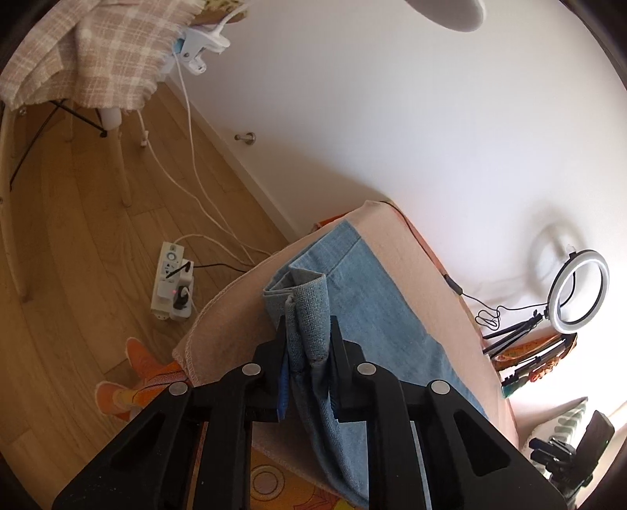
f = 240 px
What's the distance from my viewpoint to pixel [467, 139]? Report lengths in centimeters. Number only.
42
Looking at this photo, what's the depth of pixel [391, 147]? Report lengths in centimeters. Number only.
53
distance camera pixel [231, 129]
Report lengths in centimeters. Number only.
72
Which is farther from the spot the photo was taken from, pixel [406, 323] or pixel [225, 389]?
pixel [406, 323]
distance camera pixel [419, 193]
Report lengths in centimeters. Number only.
54
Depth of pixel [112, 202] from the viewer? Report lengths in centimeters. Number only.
42
